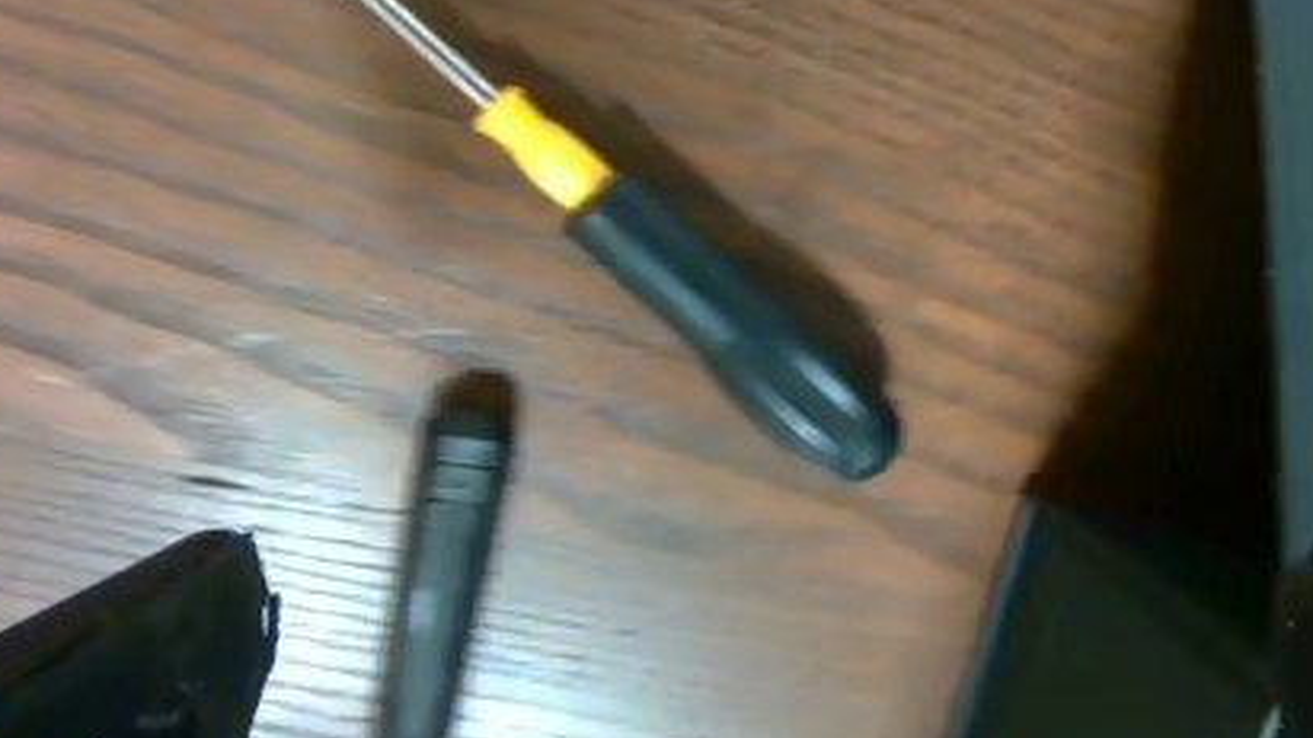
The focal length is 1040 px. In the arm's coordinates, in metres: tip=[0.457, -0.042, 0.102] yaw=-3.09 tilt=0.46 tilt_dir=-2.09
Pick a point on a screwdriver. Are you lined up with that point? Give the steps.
Screwdriver: pixel (793, 384)
Going straight down, the gripper lands at: (626, 367)
Gap right in the picture ~ 0.028 m
Gap up in the picture ~ -0.001 m
Picture right, in the arm's axes = (cos(yaw), sin(yaw)) = (cos(-3.09), sin(-3.09)) = (-0.999, -0.052)
Picture up, in the arm's axes = (-sin(yaw), cos(yaw)) = (0.052, -0.999)
Move = gap right * picture right + gap up * picture up = 0.028 * (-0.999, -0.052) + (-0.001) * (0.052, -0.999) = (-0.028, 0.000) m
New position = tip + move = (0.457, -0.042) + (-0.028, 0.000) = (0.429, -0.042) m
Length of the move = sqrt((-0.028)**2 + 0.000**2) = 0.028 m
Lined up (within 0.02 m)? 0.028 >= 0.02, so no
